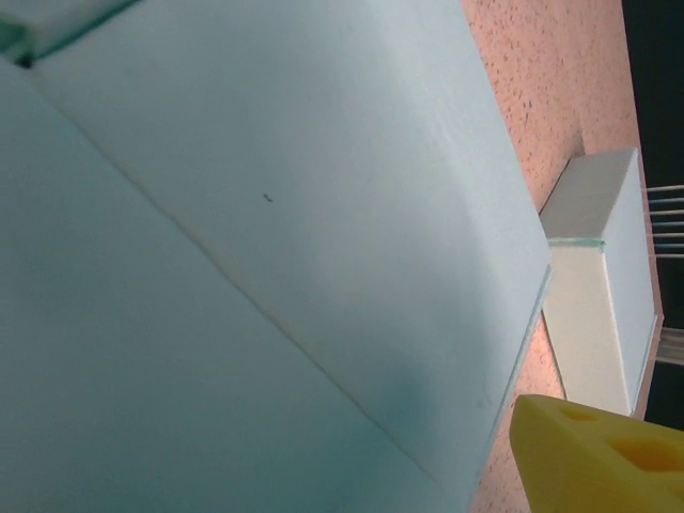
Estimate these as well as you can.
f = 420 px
Which is nearer to the camera, would you say: the surface at (399,200) or the surface at (550,176)?
The surface at (399,200).
I'd like the distance from the camera to the surface at (559,476). Use millimetres.
Around 74 mm.
The surface at (464,156) — depth? Use millimetres.
Around 119 mm.
Checking: how far is the surface at (459,233) from my camera right now? Use millimetres.
Around 119 mm.
Kindly provide the distance between the surface at (399,200) and the surface at (459,233). Use millimetres.
Around 27 mm.
distance from camera to the surface at (630,432)? Use millimetres.
Around 71 mm.
How far is the surface at (529,338) from the surface at (559,476)? Use millimetres.
Around 83 mm.
